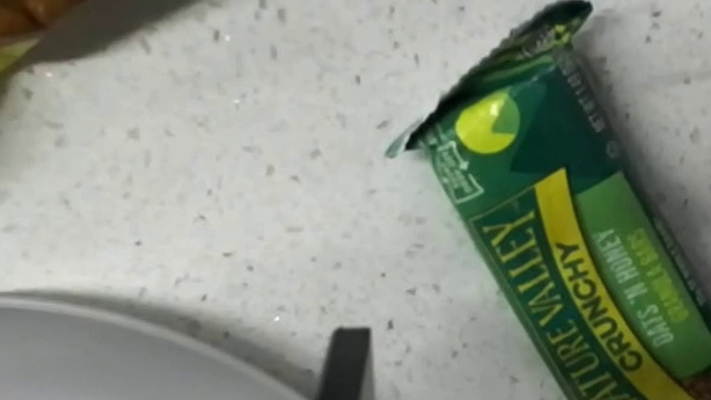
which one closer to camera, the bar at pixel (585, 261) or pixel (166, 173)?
the bar at pixel (585, 261)
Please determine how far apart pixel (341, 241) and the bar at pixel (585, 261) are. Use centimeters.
about 6.4 cm
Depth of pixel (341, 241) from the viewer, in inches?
about 8.7 in
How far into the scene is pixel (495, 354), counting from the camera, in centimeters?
about 22.1 cm
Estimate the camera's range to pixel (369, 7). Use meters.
about 0.206 m
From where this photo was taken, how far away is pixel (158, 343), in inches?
about 8.7 in
